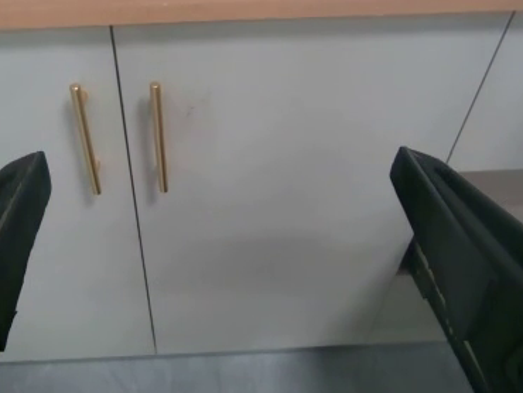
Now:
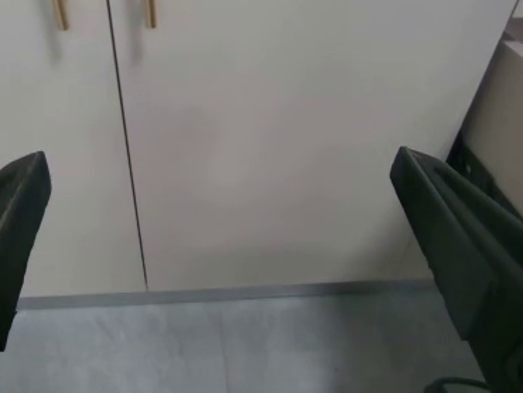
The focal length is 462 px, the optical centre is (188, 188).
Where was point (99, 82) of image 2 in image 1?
[122, 217]
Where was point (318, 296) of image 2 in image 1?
[303, 352]
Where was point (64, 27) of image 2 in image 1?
[97, 192]
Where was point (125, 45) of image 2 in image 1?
[142, 195]
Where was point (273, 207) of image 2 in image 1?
[261, 294]
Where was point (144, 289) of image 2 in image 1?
[153, 352]
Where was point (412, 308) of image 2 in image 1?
[383, 362]
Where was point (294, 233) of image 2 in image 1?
[280, 312]
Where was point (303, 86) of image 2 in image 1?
[284, 217]
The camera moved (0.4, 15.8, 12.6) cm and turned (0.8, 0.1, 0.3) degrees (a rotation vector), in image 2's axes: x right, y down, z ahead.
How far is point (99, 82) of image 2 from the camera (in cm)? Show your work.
Match in image 1: (122, 217)
Lens distortion: small
Without the rotation = (122, 217) rotated by (-0.8, -0.1, -0.3) degrees = (121, 224)
Parallax in y = 224 − 82 = 142 px
Pixels from centre = 224 − 188 = 36 px
Depth = (focal length × move down − pixels from centre × move ahead) / parallax = (462 × 15.8 − 36 × 12.6) / 142 = (7299.6 − 453.6) / 142 = 6846 / 142 = 48.2 cm
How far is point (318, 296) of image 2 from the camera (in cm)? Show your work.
Match in image 1: (303, 352)
Lens distortion: small
Without the rotation = (303, 352) rotated by (-0.8, -0.1, -0.3) degrees = (304, 359)
Parallax in y = 359 − 296 = 63 px
Pixels from centre = 359 − 188 = 171 px
Depth = (focal length × move down − pixels from centre × move ahead) / parallax = (462 × 15.8 − 171 × 12.6) / 63 = (7299.6 − 2154.6) / 63 = 5145 / 63 = 81.7 cm
